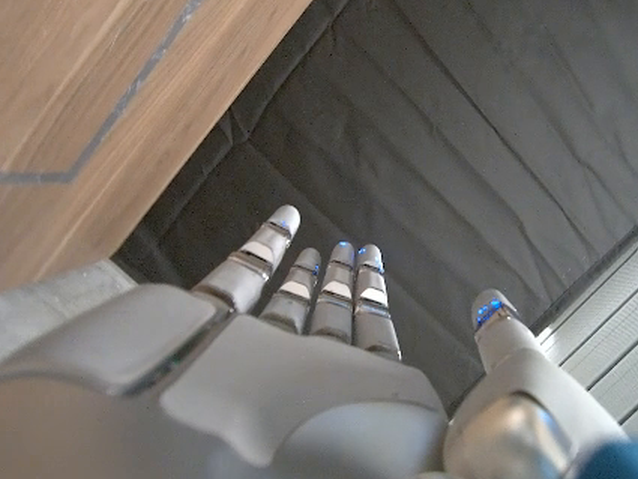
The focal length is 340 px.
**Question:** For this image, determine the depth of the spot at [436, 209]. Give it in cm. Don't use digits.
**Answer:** Seventy-one centimetres.

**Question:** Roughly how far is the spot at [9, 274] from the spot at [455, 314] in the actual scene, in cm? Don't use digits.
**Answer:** Seventy-nine centimetres.

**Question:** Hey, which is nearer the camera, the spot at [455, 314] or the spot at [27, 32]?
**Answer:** The spot at [27, 32].

